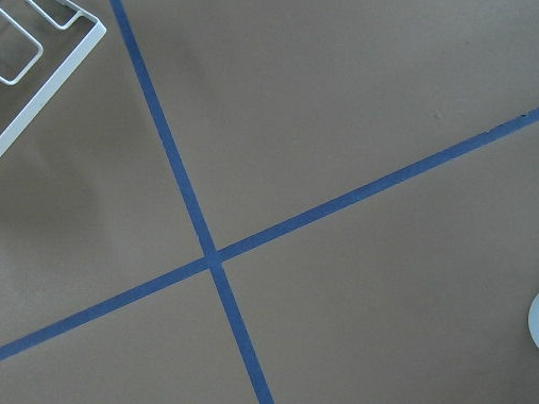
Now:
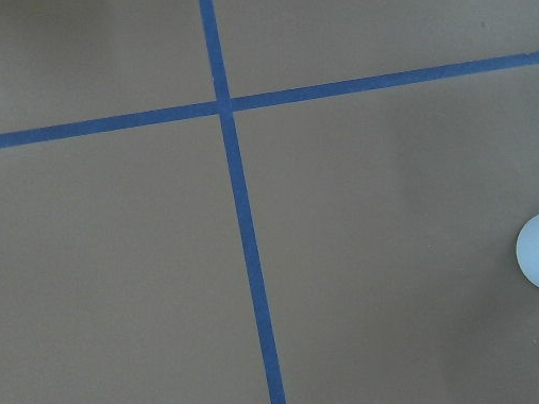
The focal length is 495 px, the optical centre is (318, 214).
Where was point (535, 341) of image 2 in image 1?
out of view
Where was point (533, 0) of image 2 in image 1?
[479, 80]
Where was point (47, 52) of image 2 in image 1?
[53, 252]
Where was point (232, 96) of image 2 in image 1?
[218, 248]
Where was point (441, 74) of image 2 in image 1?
[408, 175]
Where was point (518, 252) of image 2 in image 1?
[533, 333]
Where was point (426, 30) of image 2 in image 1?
[383, 138]
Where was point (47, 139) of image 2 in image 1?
[64, 331]
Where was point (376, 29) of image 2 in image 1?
[336, 150]
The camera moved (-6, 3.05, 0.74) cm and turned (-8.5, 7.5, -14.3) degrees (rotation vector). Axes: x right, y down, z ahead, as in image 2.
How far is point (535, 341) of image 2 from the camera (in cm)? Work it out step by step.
In image 1: out of view, so can't triangulate
Estimated depth: about 35.1 cm
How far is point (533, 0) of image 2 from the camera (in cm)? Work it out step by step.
In image 1: (479, 80)
Lens distortion: small
Without the rotation = (479, 80) rotated by (8.5, -7.5, 14.3) degrees = (453, 42)
Shift in x = 453 - 533 = -80 px
Pixels from centre = 453 - 318 = 135 px
Depth = (focal length * move right - pixels from centre * move ahead) / shift = (495 * (-6) - 135 * 0.74) / (-80) = (-2970 - 99.9) / (-80) = -3069.9 / (-80) = 38.4 cm
